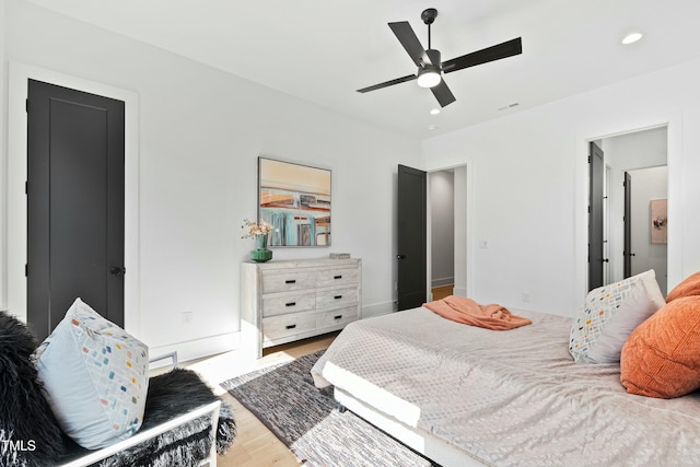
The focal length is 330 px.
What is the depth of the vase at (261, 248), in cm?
333.8
